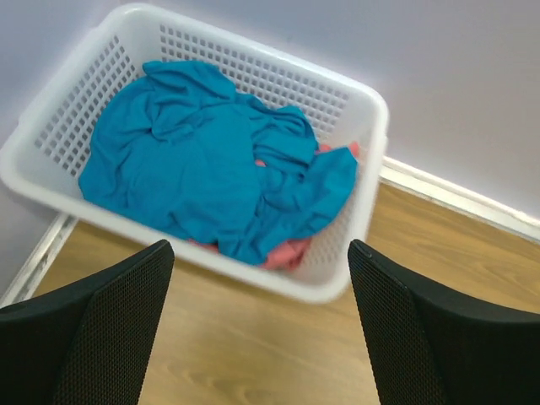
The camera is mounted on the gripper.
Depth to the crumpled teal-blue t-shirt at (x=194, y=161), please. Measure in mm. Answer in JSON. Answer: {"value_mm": 369}
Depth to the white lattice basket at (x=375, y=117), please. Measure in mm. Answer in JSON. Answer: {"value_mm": 385}
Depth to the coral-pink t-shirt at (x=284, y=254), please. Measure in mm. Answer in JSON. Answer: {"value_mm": 361}
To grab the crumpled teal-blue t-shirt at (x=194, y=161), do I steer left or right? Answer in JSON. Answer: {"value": "left"}
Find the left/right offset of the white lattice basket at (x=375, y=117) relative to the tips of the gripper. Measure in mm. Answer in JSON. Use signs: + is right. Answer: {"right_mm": 128}
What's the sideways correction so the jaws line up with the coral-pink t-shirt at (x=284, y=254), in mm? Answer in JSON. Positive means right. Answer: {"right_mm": 20}
